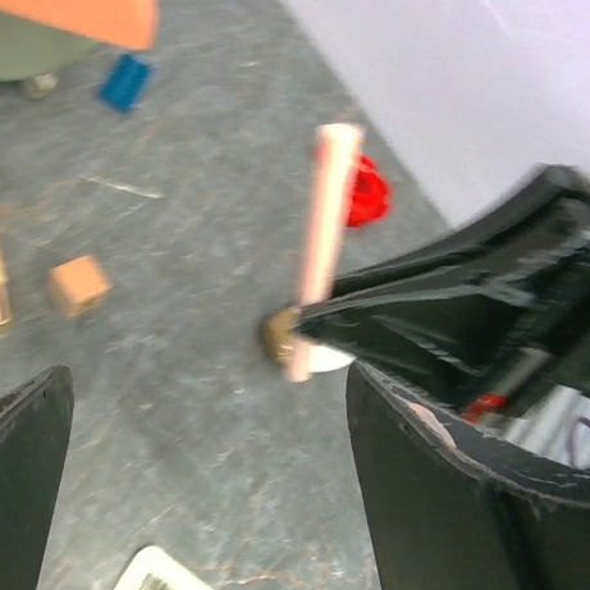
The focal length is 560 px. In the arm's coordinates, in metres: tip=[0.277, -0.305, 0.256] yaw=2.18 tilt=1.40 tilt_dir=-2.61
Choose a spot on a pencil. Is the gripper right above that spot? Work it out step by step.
Pencil: pixel (329, 219)
Where the gripper would land: (39, 508)
Gap right in the picture ≈ 0.061 m
Gap up in the picture ≈ 0.083 m
Picture right, in the arm's axes = (cos(yaw), sin(yaw)) = (cos(2.18), sin(2.18)) = (-0.572, 0.820)
Picture up, in the arm's axes = (-sin(yaw), cos(yaw)) = (-0.820, -0.572)
Move = gap right · picture right + gap up · picture up = 0.061 · (-0.572, 0.820) + 0.083 · (-0.820, -0.572) = (-0.103, 0.003) m
Target = tip + move = (0.277, -0.305) + (-0.103, 0.003) = (0.174, -0.302) m
Length of the move = √((-0.103)² + 0.003²) = 0.103 m
Lined up (within 0.02 m)? 0.103 ≥ 0.02, so no
